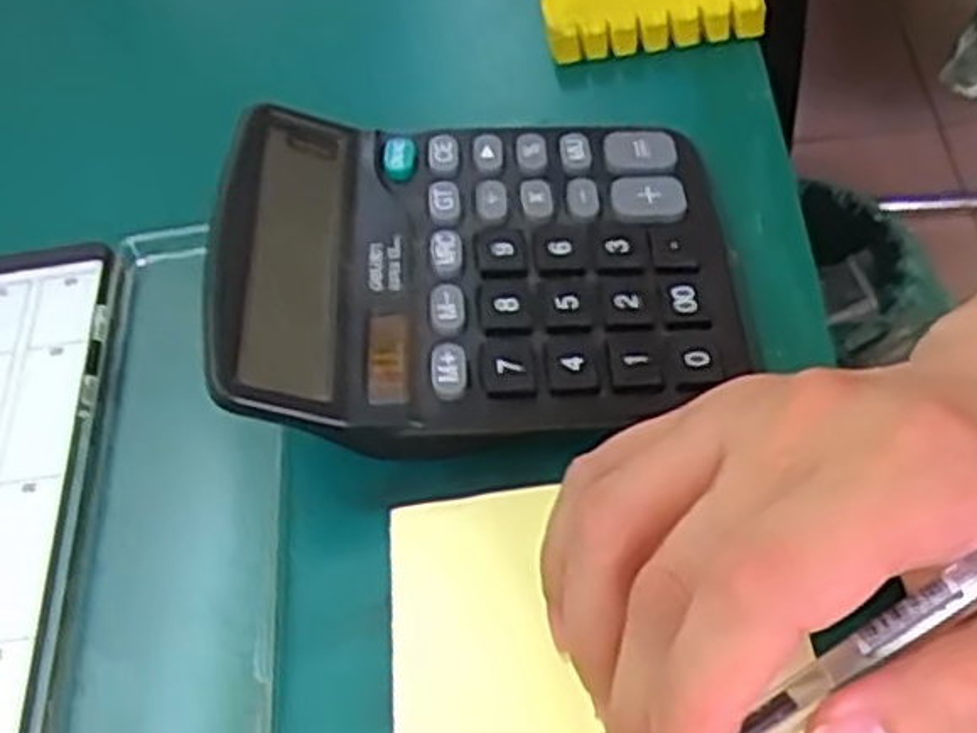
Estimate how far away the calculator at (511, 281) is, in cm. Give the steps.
Opposite edges: (204, 274), (740, 305)
Actual size ≈ 15.8 cm
Size in the image = √((740 - 204)² + (305 - 274)²) = 537 px
Focal length ≈ 1080 px
Depth = focal length × actual size / size in the image = 1080 × 15.8 / 537 = 31.8 cm
